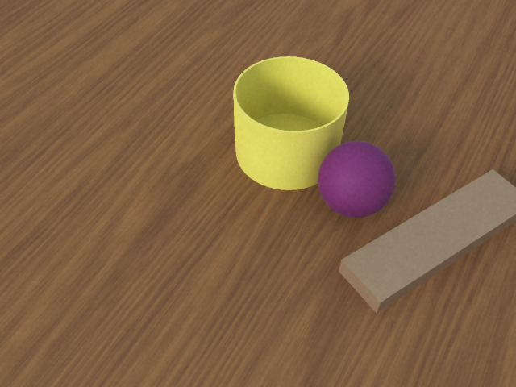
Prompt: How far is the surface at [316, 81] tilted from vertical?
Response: 1°.

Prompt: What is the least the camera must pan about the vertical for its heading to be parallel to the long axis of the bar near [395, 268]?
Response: 54°.

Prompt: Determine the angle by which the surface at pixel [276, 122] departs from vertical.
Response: 90°.

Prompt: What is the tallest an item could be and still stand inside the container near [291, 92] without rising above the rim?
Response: 4 centimeters.

